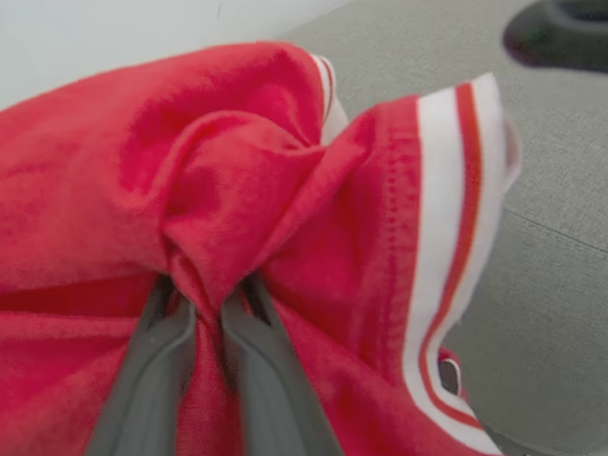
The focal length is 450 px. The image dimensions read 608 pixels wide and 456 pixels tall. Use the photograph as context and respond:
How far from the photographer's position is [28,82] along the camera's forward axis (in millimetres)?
488

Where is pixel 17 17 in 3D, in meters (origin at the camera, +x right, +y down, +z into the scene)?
(-0.318, -0.240, 0.446)

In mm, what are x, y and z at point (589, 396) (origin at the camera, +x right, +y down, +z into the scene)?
(231, 139, 429)

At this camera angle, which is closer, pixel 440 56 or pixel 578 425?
pixel 578 425

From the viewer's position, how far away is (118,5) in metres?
0.54

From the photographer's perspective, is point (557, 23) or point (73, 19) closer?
point (557, 23)

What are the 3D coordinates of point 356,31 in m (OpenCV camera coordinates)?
(0.063, -0.244, 0.587)

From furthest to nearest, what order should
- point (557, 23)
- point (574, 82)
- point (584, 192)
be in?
point (574, 82) > point (584, 192) > point (557, 23)

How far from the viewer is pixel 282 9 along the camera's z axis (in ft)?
2.61

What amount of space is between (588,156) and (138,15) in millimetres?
524

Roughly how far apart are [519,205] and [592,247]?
5.8 cm

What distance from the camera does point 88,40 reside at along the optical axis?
0.53 metres

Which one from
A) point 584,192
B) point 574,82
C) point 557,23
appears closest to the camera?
point 557,23

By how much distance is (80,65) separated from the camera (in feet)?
1.76

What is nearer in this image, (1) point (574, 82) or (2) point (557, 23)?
(2) point (557, 23)

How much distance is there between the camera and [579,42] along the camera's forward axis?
78 millimetres

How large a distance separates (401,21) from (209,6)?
0.911 ft

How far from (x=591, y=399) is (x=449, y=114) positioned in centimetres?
42.2

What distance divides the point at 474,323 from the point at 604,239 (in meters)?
0.12

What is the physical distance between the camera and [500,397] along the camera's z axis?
47.3 cm

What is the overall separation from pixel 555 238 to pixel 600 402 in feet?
0.48

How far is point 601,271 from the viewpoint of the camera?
0.39 meters

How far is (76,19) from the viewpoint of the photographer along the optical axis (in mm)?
503
